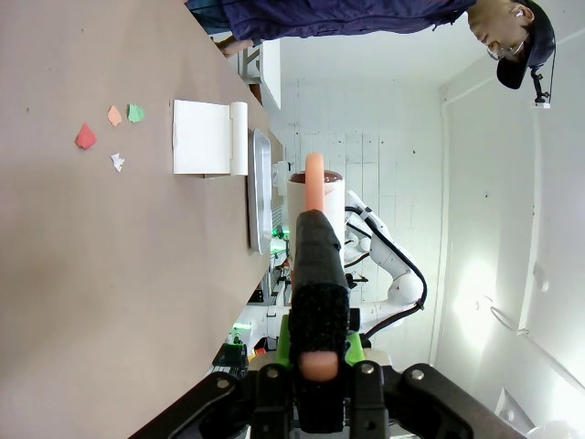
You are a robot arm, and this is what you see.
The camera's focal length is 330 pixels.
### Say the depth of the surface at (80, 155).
I'd estimate 0.23 meters.

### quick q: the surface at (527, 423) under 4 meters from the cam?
yes

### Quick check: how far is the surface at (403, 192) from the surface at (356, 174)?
Looks like 0.61 meters.

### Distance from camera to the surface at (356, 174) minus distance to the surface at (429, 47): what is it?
That's about 1.18 meters.

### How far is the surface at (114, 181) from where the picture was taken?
It's 0.28 meters away.

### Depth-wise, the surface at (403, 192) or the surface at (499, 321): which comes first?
The nearer one is the surface at (499, 321).

